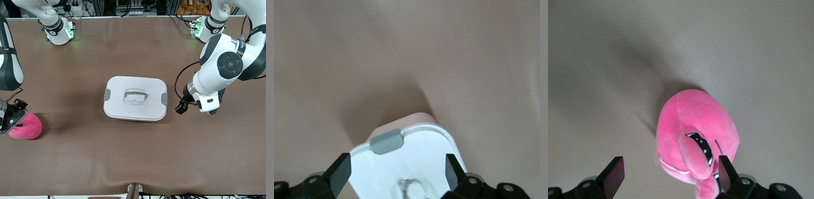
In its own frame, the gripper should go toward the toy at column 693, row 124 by 2.9 cm right and 1.3 cm up.
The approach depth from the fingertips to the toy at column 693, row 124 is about 8.4 cm.
